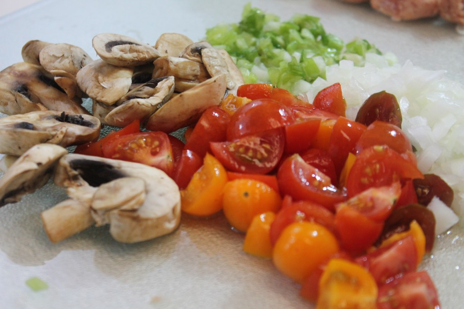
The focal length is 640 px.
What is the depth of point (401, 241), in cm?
22.0
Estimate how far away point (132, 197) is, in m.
0.229
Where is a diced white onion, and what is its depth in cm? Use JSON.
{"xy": [442, 216], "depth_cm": 24.7}
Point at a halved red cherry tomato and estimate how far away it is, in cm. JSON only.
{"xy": [379, 170], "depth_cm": 24.1}
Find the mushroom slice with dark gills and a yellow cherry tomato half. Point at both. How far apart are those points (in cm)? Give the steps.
Mushroom slice with dark gills: pixel (115, 198), depth ≈ 22.9 cm
Yellow cherry tomato half: pixel (303, 249), depth ≈ 22.1 cm
Offset in the image plane ≈ 6.8 cm
Depth offset = 22.9 − 22.1 = 0.8 cm
Straight-line distance = √(offset in the image plane² + depth offset²) = √(6.8² + 0.8²) = 6.8 cm
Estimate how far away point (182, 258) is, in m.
0.243
